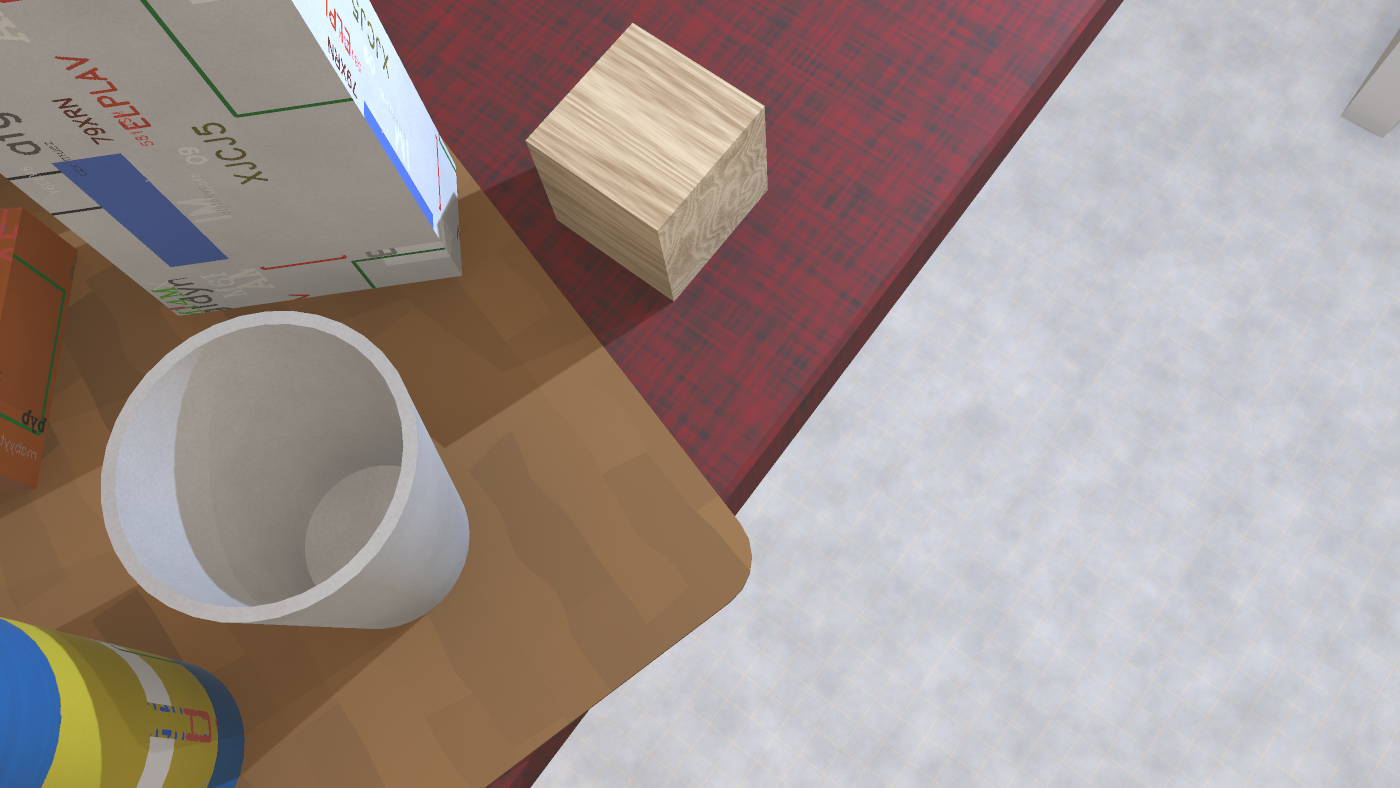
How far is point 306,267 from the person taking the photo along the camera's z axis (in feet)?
1.056

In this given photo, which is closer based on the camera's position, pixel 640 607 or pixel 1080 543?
pixel 640 607

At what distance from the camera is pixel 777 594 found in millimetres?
1190

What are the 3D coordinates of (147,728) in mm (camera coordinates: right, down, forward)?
(-118, 72, 254)

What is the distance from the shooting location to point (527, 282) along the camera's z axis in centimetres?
33.6

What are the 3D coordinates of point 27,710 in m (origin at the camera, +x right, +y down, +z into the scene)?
(-0.122, 0.057, 0.215)

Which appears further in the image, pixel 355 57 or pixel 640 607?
pixel 640 607

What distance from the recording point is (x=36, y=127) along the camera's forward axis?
24.9 cm

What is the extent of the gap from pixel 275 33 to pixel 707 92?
0.112 metres

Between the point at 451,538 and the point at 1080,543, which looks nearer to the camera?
the point at 451,538

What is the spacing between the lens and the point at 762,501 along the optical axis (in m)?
1.222

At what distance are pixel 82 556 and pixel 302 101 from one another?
0.149 m

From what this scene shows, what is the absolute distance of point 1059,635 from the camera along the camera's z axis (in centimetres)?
115.7

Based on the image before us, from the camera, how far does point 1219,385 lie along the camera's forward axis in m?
1.228

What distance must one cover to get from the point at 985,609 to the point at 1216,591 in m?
0.224

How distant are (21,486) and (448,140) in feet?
0.499

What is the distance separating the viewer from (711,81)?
304 millimetres
